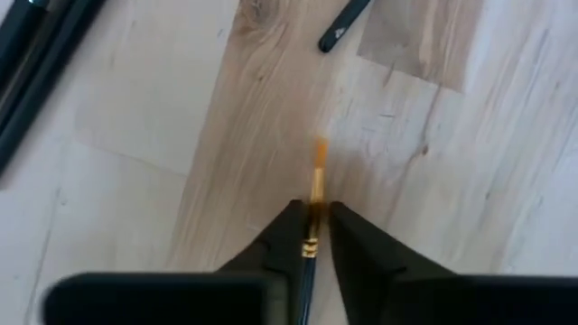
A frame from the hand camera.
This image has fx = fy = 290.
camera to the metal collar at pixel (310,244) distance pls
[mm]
87

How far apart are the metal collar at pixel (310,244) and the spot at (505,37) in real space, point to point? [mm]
77

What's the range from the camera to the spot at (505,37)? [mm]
77

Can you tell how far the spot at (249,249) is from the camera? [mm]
69

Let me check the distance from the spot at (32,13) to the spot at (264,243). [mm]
82

